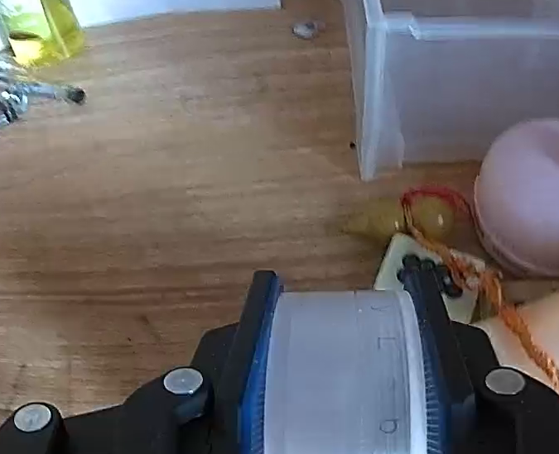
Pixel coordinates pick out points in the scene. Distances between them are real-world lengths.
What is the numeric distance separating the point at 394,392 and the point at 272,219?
124 millimetres

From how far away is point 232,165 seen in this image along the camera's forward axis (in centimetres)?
21.8

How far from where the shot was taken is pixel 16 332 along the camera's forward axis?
182mm

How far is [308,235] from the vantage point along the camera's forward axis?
19.6 cm

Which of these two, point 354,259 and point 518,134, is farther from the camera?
point 354,259

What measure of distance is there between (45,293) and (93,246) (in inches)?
1.15

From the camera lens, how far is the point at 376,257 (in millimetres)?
187

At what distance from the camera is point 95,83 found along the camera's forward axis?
0.846ft

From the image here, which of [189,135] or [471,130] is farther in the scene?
[189,135]

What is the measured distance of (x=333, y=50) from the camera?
10.06 inches

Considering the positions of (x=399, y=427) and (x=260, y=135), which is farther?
(x=260, y=135)

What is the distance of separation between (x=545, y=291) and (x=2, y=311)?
8.22 inches

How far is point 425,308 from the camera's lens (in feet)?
0.315

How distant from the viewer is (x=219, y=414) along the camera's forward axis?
0.077 m

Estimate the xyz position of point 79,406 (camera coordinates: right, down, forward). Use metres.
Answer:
(-0.072, 0.065, 0.165)

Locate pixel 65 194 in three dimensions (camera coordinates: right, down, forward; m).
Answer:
(-0.098, -0.012, 0.218)

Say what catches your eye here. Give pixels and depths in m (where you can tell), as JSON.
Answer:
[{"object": "orange cord", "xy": [512, 327]}, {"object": "wooden table", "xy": [147, 194], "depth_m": 0.213}, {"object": "pale lilac round case", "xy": [553, 203], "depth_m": 0.150}, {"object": "white round jar lid", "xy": [344, 418], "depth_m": 0.082}]

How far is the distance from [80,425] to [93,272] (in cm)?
12.3
